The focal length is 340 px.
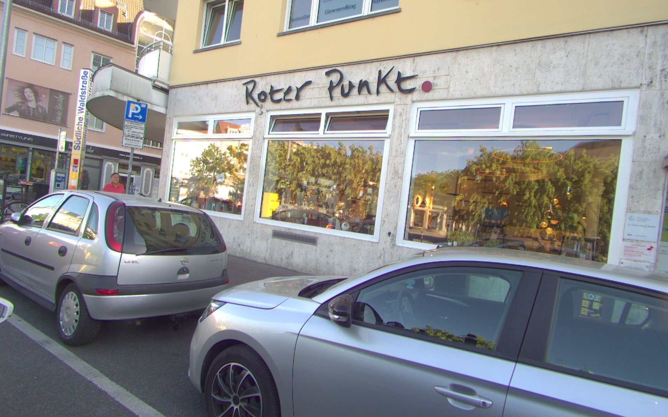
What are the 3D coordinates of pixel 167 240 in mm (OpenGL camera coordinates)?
(-1818, -235, -3720)

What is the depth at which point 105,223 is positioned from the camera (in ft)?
10.7

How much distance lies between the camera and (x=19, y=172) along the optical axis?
21.4 m

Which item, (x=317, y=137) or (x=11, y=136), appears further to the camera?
(x=11, y=136)

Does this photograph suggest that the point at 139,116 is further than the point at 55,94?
No

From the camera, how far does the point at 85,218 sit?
343 centimetres

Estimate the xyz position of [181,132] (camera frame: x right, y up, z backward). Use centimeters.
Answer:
(-460, 244, -1026)

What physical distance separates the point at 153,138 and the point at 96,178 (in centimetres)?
1201

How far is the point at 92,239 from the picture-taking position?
11.4ft

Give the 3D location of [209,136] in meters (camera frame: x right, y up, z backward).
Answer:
(-3.41, 2.12, -9.26)

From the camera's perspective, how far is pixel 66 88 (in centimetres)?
2234

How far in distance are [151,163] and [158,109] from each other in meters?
17.7

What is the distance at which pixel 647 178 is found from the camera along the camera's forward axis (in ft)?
15.2

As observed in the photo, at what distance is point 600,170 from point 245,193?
27.6ft

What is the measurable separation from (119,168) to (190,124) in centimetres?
1824

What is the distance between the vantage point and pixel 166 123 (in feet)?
37.2

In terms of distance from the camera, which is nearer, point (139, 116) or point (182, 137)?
point (139, 116)

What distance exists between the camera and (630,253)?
4.73 meters

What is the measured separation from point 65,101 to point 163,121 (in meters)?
16.9

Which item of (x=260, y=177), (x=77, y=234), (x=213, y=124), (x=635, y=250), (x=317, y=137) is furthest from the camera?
(x=213, y=124)

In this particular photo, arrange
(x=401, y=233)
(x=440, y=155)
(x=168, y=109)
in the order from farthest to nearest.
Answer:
(x=440, y=155)
(x=168, y=109)
(x=401, y=233)

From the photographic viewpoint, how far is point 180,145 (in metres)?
10.3

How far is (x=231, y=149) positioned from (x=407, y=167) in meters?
10.8
